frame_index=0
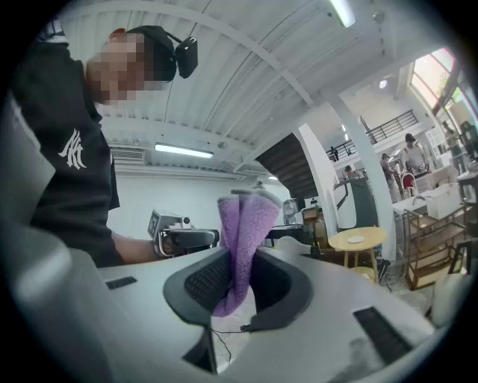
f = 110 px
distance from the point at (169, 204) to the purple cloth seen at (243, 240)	3.59 metres
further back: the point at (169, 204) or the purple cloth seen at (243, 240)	The point at (169, 204)
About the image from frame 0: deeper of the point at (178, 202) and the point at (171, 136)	The point at (178, 202)
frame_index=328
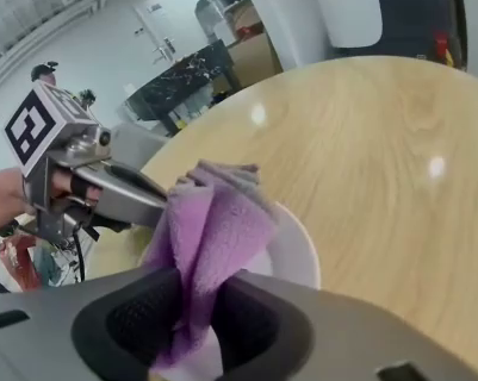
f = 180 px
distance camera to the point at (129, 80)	2.48 metres
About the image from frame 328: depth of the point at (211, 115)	0.37 metres
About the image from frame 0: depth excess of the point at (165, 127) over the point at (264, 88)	0.42 metres
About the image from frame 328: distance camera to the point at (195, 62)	0.66 metres
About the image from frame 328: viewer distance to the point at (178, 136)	0.38 metres
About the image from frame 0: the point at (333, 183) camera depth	2.53 metres
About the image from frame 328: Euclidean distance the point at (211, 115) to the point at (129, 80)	3.32 metres
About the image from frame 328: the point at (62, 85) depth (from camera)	1.76 metres
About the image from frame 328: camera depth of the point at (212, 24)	1.60 metres
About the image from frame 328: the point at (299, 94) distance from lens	0.28 metres
